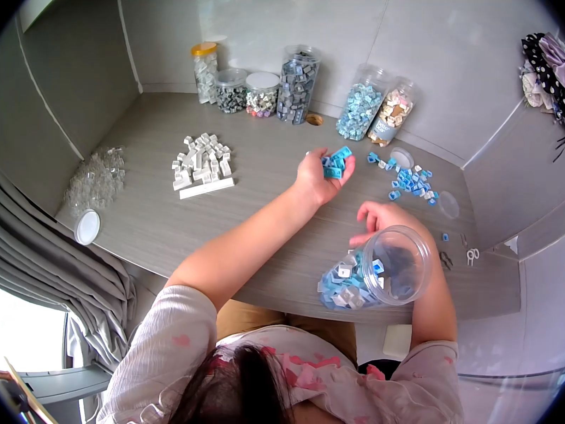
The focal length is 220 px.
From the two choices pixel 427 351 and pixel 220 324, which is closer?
pixel 427 351

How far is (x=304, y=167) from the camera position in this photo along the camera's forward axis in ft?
1.14

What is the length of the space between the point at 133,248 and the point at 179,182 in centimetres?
16.6

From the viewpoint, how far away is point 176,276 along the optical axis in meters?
0.27

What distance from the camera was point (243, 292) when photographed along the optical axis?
14.03 inches

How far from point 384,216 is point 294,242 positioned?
0.17 meters

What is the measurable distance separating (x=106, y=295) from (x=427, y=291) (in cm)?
112.8

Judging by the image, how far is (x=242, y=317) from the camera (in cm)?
44.8

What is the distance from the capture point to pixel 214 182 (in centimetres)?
42.2

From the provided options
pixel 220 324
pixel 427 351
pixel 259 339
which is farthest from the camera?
pixel 220 324

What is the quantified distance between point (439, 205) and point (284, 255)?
0.43 metres

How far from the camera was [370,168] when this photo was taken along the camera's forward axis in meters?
0.50

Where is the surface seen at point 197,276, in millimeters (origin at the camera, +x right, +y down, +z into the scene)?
(-115, 87, 269)

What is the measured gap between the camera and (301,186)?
33.2 cm

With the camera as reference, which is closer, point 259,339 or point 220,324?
point 259,339

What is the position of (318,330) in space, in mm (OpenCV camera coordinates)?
(86, 281, 457)

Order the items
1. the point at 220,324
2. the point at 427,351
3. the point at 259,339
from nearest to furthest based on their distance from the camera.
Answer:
the point at 427,351
the point at 259,339
the point at 220,324

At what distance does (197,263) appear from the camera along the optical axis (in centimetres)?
28.0

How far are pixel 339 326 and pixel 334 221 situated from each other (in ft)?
0.94

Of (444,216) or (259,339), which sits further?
(444,216)

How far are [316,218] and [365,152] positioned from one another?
0.24 meters

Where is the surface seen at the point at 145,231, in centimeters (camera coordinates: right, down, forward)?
(-26.6, 3.8, 36.2)

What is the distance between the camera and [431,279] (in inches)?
11.03
